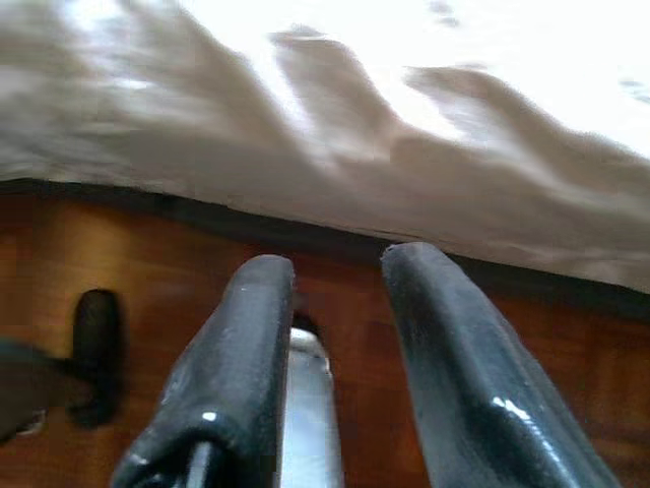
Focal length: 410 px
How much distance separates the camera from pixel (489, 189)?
roughly 32.1 cm
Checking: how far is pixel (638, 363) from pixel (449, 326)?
roughly 108.6 cm
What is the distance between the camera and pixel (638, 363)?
roughly 88.6 cm
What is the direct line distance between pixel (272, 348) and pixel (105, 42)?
roughly 26.3 cm
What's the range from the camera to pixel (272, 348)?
roughly 6.4 cm
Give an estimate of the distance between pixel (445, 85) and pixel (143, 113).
roughly 20.5 cm
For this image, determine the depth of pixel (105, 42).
roughly 24.8 cm
